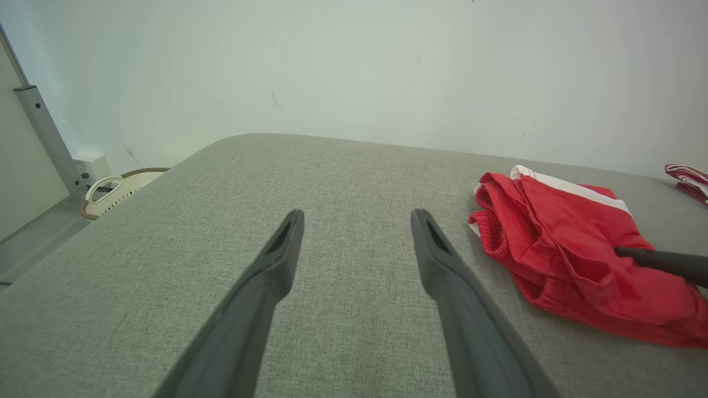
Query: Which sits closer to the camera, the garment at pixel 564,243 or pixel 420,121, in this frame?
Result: I'd say the garment at pixel 564,243.
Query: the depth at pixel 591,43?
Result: 46.6 centimeters from the camera.
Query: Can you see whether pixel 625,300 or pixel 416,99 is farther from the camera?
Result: Pixel 416,99.
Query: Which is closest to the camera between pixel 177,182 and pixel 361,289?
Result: The nearer one is pixel 361,289.
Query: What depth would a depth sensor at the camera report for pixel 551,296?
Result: Maybe 17.3 centimeters.
